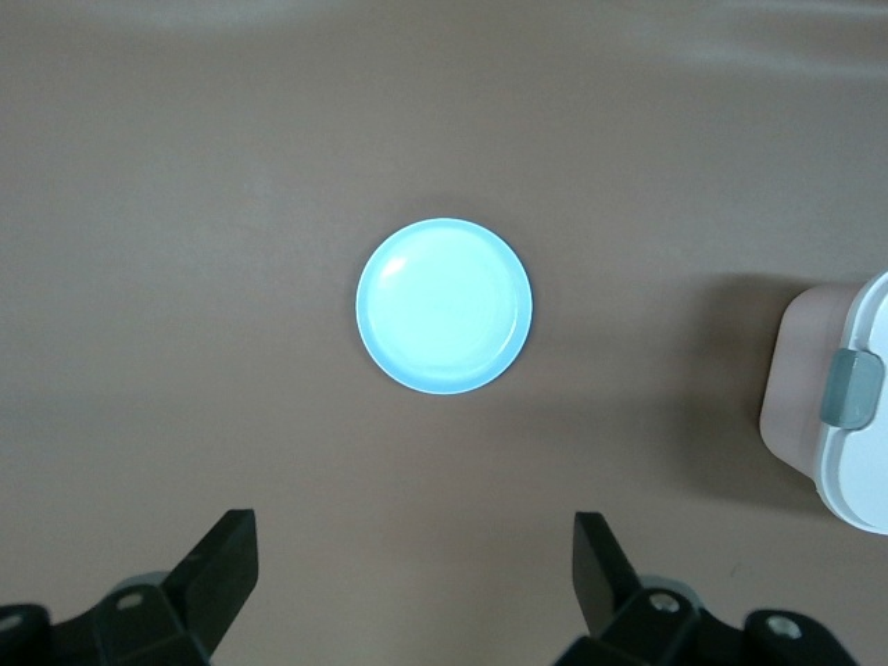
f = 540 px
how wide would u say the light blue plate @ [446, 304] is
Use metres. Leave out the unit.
0.186
